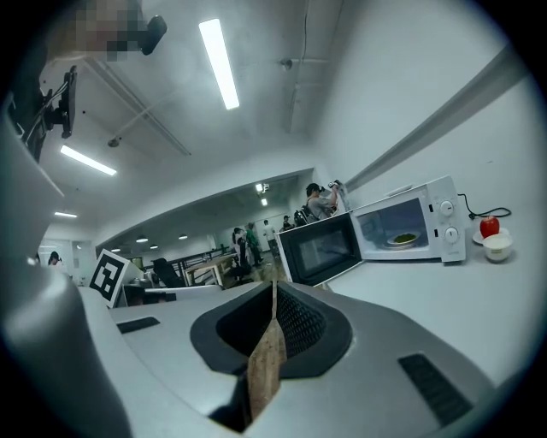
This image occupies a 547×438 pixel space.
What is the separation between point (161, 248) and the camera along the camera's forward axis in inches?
143.03

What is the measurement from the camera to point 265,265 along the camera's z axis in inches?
160.06

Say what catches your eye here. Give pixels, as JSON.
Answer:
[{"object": "white bowl", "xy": [497, 247]}, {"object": "red fruit", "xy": [489, 227]}]

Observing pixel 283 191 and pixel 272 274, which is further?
pixel 283 191

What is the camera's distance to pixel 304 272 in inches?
18.27

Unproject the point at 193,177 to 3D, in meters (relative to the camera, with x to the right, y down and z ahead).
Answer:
(-1.765, -0.883, 2.528)

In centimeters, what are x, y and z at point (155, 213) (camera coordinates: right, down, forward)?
(-279.3, -9.8, 242.7)

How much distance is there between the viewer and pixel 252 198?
4.267m

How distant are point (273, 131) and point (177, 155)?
2.376 meters

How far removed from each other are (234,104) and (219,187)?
1.571m

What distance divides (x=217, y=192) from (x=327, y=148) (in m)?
2.311

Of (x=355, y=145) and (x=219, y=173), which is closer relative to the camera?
(x=355, y=145)

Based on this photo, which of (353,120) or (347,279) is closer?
(347,279)

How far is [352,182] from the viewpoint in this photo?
1.905m

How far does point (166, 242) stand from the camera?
3674 millimetres

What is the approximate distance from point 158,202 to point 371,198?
4200 millimetres

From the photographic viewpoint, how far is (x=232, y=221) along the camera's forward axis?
13.594 ft

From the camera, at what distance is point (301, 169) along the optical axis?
8.551 ft
